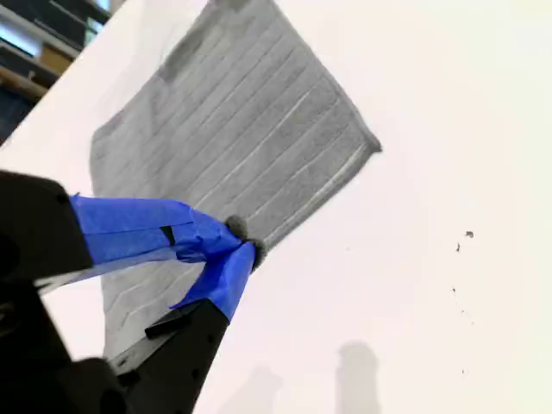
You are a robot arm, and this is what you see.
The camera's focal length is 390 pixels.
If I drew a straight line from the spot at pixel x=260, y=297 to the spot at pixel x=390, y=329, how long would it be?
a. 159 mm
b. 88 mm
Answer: b.
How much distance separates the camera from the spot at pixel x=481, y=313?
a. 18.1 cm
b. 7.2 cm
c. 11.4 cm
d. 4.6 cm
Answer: a.
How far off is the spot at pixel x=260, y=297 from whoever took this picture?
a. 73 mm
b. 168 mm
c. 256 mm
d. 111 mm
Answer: c.
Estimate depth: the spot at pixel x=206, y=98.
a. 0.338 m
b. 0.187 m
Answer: a.
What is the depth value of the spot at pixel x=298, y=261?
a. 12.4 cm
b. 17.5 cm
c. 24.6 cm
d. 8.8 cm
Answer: c.
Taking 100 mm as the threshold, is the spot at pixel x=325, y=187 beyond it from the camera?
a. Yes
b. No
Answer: a.
